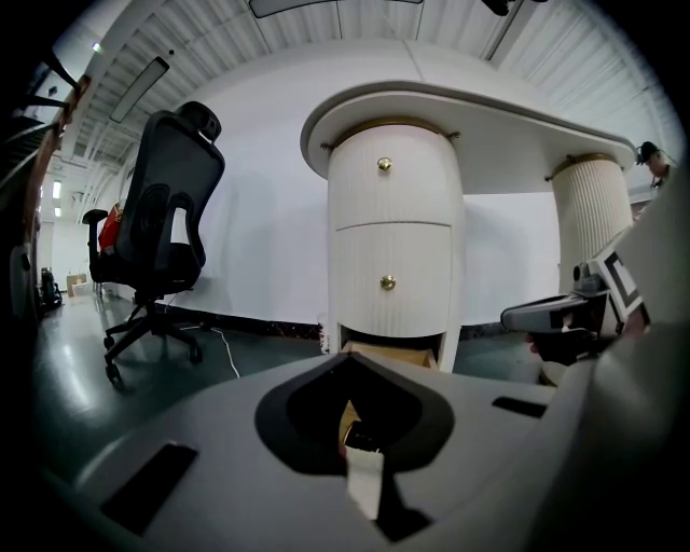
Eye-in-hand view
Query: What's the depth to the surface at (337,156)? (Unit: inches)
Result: ~13.7 inches
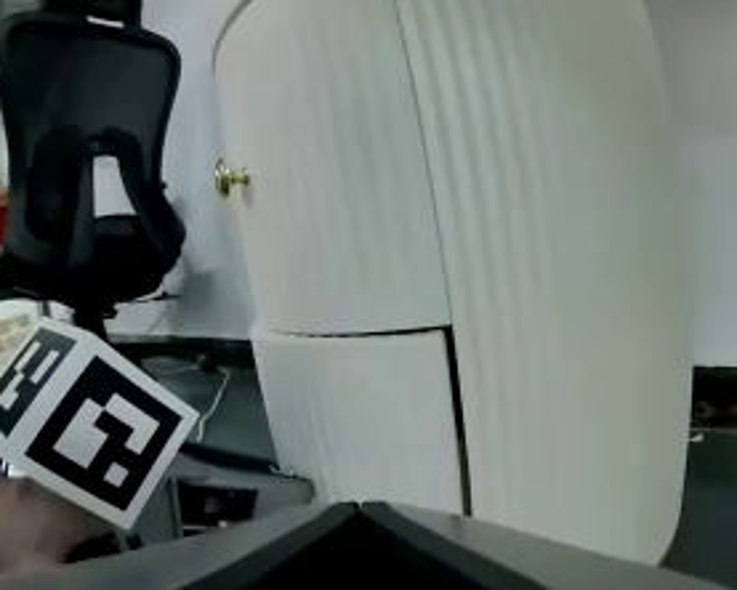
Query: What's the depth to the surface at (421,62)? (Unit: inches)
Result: ~7.2 inches
